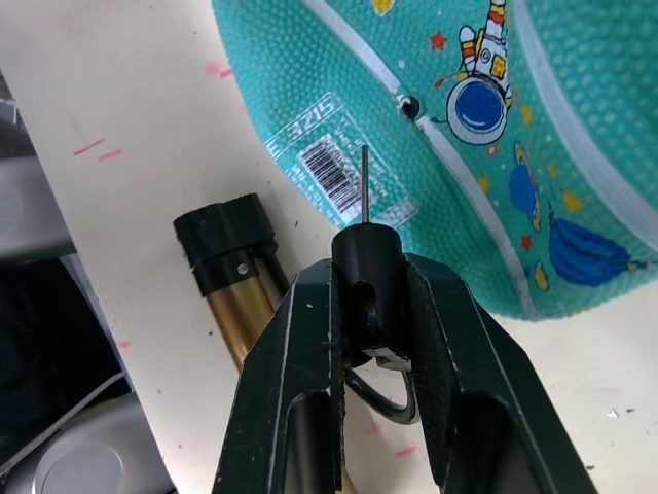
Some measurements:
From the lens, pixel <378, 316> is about 8 centimetres away.
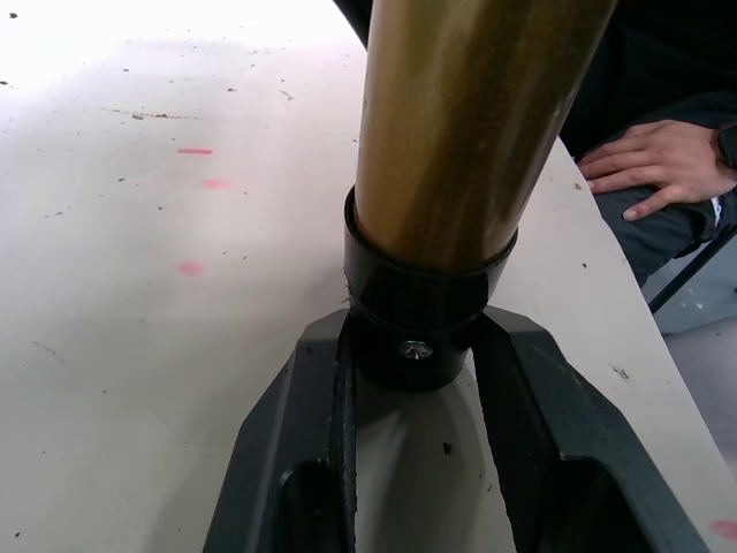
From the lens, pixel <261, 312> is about 11 centimetres away.
